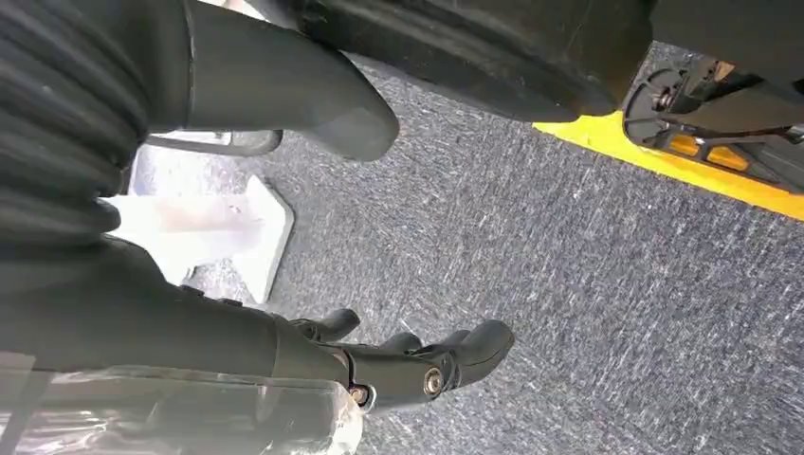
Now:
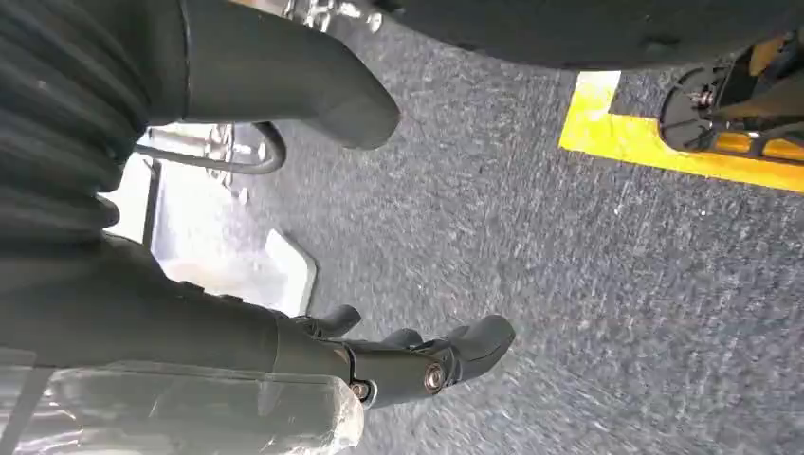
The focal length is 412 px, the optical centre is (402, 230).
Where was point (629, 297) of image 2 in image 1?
[574, 275]
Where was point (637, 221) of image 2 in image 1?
[592, 207]
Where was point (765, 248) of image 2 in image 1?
[695, 245]
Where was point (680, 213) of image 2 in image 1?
[629, 204]
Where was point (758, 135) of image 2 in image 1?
[702, 141]
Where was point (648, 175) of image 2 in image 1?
[608, 165]
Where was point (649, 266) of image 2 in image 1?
[596, 250]
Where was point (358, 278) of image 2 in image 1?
[333, 230]
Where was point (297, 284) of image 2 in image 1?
[274, 231]
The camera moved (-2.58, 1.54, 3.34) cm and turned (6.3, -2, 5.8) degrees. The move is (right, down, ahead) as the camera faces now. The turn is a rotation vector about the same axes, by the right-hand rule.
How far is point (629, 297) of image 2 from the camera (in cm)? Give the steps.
Match in image 1: (574, 275)
Lens distortion: small
Corrected for the turn = (574, 275) rotated by (-6.3, 2, -5.8) degrees = (600, 304)
Parallax in x = 600 - 629 = -29 px
Pixels from centre = 600 - 402 = 198 px
Depth = (focal length * move right - pixels from centre * move ahead) / parallax = (412 * (-2.58) - 198 * 3.34) / (-29) = (-1062.96 - 661.32) / (-29) = -1724.28 / (-29) = 59.5 cm
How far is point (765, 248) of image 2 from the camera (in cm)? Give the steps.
Match in image 1: (695, 245)
Lens distortion: small
Corrected for the turn = (695, 245) rotated by (-6.3, 2, -5.8) degrees = (721, 260)
Parallax in x = 721 - 765 = -44 px
Pixels from centre = 721 - 402 = 319 px
Depth = (focal length * move right - pixels from centre * move ahead) / parallax = (412 * (-2.58) - 319 * 3.34) / (-44) = (-1062.96 - 1065.46) / (-44) = -2128.42 / (-44) = 48.4 cm
